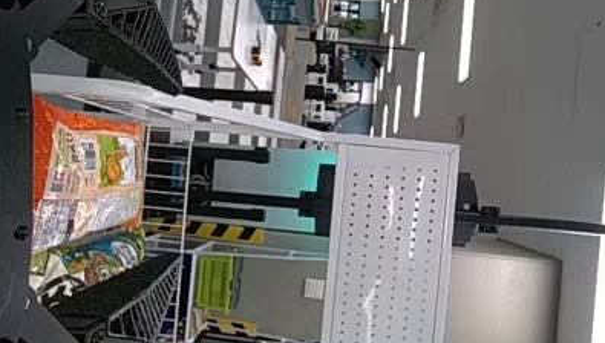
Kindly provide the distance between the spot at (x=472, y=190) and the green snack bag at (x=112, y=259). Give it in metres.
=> Straight line: 1.423 metres.
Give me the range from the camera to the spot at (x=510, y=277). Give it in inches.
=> Its depth is about 81.3 inches.
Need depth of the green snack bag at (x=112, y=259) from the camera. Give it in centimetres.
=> Its depth is about 44.3 centimetres.
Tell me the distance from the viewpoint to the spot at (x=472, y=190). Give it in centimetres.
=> Close to 144.8 centimetres.
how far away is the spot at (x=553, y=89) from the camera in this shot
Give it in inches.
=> I'd say 94.8 inches.
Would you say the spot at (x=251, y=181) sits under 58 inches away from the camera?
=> No.
